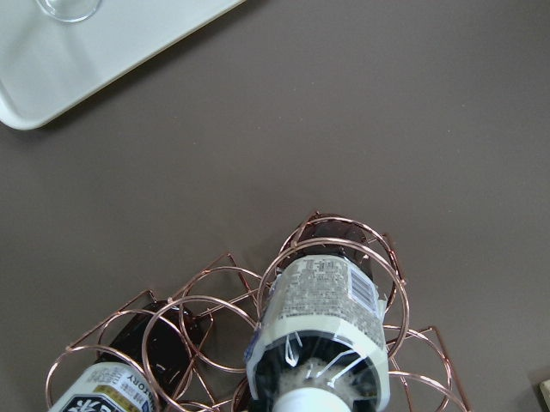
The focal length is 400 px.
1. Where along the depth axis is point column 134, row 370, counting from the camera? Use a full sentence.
In camera coordinates, point column 134, row 370 has a depth of 10.8 inches.
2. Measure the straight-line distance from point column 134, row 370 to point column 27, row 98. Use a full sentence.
Going straight from point column 134, row 370 to point column 27, row 98 covers 10.4 inches.
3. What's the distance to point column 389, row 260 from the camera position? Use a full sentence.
From the lens, point column 389, row 260 is about 13.9 inches away.
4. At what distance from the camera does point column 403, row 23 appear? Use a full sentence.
The estimated depth of point column 403, row 23 from the camera is 12.9 inches.
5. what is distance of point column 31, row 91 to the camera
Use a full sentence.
Relative to the camera, point column 31, row 91 sits at a depth of 14.2 inches.
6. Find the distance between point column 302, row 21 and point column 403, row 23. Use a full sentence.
The distance of point column 302, row 21 from point column 403, row 23 is about 3.3 inches.
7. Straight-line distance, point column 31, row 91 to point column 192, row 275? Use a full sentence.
distance from point column 31, row 91 to point column 192, row 275 is roughly 8.8 inches
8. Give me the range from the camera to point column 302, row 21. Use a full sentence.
The camera sees point column 302, row 21 at a depth of 13.2 inches.
